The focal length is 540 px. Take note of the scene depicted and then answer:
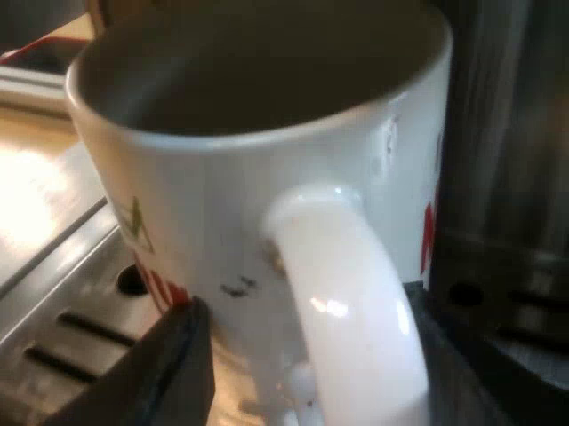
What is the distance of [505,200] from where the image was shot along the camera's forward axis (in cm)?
18.8

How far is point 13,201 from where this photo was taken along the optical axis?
26.7 cm

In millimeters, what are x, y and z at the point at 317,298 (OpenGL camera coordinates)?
(4, -13, -93)

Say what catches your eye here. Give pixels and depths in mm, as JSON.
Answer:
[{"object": "mug handle", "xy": [348, 293], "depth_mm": 94}]

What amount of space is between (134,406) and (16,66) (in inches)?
19.14

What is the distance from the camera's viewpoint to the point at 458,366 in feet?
0.305

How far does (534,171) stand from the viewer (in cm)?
17.7

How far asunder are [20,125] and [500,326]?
0.378 m

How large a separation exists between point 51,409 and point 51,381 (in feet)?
0.035

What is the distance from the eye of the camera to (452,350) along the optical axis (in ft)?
0.312

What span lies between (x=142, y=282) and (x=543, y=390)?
0.509ft

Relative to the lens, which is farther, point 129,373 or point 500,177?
point 500,177

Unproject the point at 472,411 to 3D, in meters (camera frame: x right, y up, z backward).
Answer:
(0.029, -0.030, -0.088)

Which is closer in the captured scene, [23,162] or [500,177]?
[500,177]

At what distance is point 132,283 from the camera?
0.673ft

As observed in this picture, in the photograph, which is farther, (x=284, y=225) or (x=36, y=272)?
(x=36, y=272)

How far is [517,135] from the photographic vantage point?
0.560 ft

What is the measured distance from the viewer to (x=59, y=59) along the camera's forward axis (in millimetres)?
483
